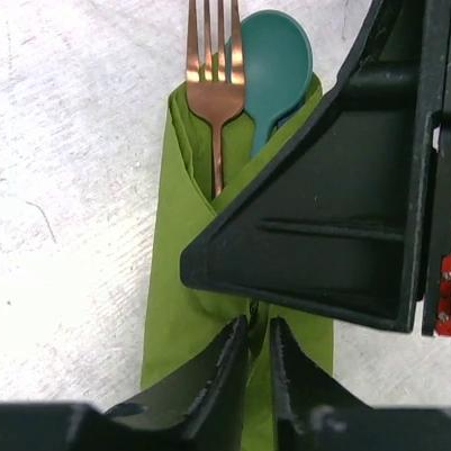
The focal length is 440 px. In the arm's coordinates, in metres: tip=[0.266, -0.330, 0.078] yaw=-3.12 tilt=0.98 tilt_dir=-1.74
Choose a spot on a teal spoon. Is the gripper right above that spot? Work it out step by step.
Teal spoon: pixel (276, 45)
Where the gripper would land: (231, 319)
Error right in the picture ≈ 0.015 m
Error up in the picture ≈ 0.124 m
Picture right, in the arm's axes = (cos(yaw), sin(yaw)) = (cos(-3.12), sin(-3.12)) = (-1.000, -0.022)
Picture up, in the arm's axes = (-sin(yaw), cos(yaw)) = (0.022, -1.000)
Move = error right * picture right + error up * picture up = 0.015 * (-1.000, -0.022) + 0.124 * (0.022, -1.000) = (-0.012, -0.124) m
New position = tip + move = (0.266, -0.330) + (-0.012, -0.124) = (0.254, -0.454) m
Distance to move = sqrt((-0.012)^2 + (-0.124)^2) = 0.125 m
Lined up (within 0.02 m)? 0.125 >= 0.02, so no
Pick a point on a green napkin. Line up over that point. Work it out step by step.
Green napkin: pixel (183, 319)
Where the gripper would land: (231, 319)
Error right in the picture ≈ -0.024 m
Error up in the picture ≈ 0.001 m
Picture right, in the arm's axes = (cos(yaw), sin(yaw)) = (cos(-3.12), sin(-3.12)) = (-1.000, -0.022)
Picture up, in the arm's axes = (-sin(yaw), cos(yaw)) = (0.022, -1.000)
Move = error right * picture right + error up * picture up = -0.024 * (-1.000, -0.022) + 0.001 * (0.022, -1.000) = (0.024, 0.000) m
New position = tip + move = (0.266, -0.330) + (0.024, 0.000) = (0.290, -0.330) m
Distance to move = sqrt(0.024^2 + 0.000^2) = 0.024 m
Lined up to begin with (within 0.02 m)? 0.024 >= 0.02, so no
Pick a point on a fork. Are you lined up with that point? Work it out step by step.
Fork: pixel (216, 95)
Where the gripper would land: (231, 319)
Error right in the picture ≈ -0.011 m
Error up in the picture ≈ 0.102 m
Picture right, in the arm's axes = (cos(yaw), sin(yaw)) = (cos(-3.12), sin(-3.12)) = (-1.000, -0.022)
Picture up, in the arm's axes = (-sin(yaw), cos(yaw)) = (0.022, -1.000)
Move = error right * picture right + error up * picture up = -0.011 * (-1.000, -0.022) + 0.102 * (0.022, -1.000) = (0.013, -0.102) m
New position = tip + move = (0.266, -0.330) + (0.013, -0.102) = (0.279, -0.432) m
Distance to move = sqrt(0.013^2 + (-0.102)^2) = 0.103 m
Lined up (within 0.02 m)? 0.103 >= 0.02, so no
